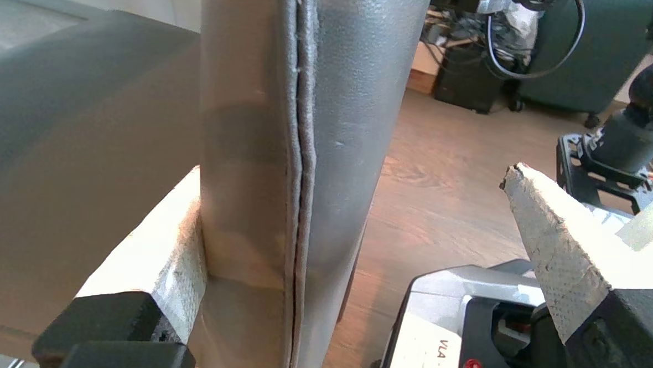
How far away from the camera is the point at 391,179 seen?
1.252 meters

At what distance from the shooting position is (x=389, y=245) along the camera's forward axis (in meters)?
1.025

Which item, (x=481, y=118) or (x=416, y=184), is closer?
(x=416, y=184)

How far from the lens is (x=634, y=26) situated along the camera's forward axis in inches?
55.73

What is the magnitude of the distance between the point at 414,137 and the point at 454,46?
45.4 centimetres

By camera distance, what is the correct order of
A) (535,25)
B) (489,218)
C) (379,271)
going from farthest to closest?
(535,25)
(489,218)
(379,271)

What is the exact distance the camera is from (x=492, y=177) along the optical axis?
1339 mm

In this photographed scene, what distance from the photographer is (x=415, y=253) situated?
101.5 centimetres

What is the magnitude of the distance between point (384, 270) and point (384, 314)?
129 millimetres

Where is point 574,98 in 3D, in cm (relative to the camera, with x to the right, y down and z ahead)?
(115.3, -39.8, 163.5)

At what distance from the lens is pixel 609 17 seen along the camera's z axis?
1413 millimetres

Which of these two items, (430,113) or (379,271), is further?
(430,113)

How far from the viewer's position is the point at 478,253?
3.425ft

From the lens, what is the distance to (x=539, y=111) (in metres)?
1.816

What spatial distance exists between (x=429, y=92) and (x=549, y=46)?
0.528 metres

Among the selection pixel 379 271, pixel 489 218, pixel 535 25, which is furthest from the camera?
pixel 535 25

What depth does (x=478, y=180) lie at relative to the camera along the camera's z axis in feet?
4.292

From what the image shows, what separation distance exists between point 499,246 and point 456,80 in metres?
0.824

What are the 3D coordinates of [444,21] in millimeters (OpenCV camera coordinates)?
(550, -755, 1666)

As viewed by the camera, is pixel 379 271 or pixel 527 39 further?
pixel 527 39

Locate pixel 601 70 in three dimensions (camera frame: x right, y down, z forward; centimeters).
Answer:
(120.9, -49.7, 153.8)

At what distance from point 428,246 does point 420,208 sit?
0.161 m

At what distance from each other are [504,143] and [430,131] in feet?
1.085
